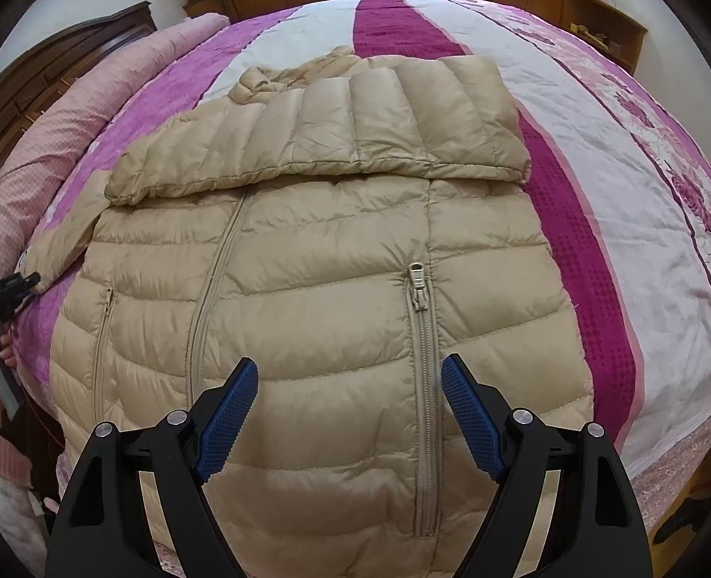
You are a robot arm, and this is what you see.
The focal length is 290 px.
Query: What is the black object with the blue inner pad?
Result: It is one of the gripper's fingers.
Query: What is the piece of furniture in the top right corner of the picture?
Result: A brown wooden cabinet or nightstand
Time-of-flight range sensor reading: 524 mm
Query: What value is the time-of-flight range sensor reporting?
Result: The time-of-flight range sensor is reporting 524 mm.
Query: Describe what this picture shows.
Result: A beige quilted puffer jacket lies folded over at the top on a bed with pink, purple and white covers, with two black gripper fingers with blue pads in the foreground.
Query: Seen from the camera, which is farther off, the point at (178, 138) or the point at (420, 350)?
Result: point at (178, 138)
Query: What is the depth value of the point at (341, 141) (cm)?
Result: 18.4
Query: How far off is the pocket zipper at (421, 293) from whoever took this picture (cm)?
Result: 14.3
